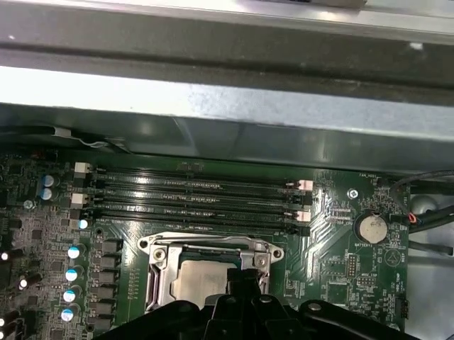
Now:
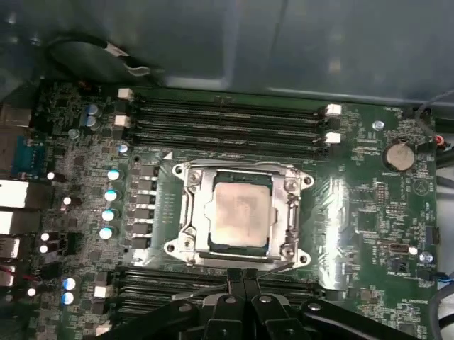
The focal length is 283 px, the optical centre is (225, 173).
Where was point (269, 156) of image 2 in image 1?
[239, 227]
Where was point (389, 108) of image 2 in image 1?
[365, 174]
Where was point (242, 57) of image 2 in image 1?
[205, 144]
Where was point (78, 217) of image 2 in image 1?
[38, 294]
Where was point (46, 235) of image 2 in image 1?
[2, 321]
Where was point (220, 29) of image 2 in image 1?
[175, 131]
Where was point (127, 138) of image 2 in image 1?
[86, 213]
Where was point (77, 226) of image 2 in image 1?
[38, 304]
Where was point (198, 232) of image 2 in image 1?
hidden
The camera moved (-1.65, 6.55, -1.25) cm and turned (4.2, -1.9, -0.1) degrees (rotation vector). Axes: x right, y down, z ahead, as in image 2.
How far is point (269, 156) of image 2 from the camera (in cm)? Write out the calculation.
Same point in image 1: (239, 227)
Lens distortion: small
With the camera's turn undone = (239, 227) rotated by (-4.2, 1.9, 0.1) degrees = (249, 249)
Parallax in y = 249 − 156 = 93 px
Pixels from centre = 249 − 173 = 76 px
Depth = (focal length × move down − pixels from centre × move ahead) ÷ parallax = (283 × 6.55 − 76 × (-1.25)) ÷ 93 = (1853.65 − (-95)) ÷ 93 = 1948.65 ÷ 93 = 21.0 cm
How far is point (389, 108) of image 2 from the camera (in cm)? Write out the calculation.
Same point in image 1: (365, 174)
Lens distortion: small
With the camera's turn undone = (365, 174) rotated by (-4.2, 1.9, 0.1) degrees = (377, 195)
Parallax in y = 195 − 108 = 87 px
Pixels from centre = 195 − 173 = 22 px
Depth = (focal length × move down − pixels from centre × move ahead) ÷ parallax = (283 × 6.55 − 22 × (-1.25)) ÷ 87 = (1853.65 − (-27.5)) ÷ 87 = 1881.15 ÷ 87 = 21.6 cm
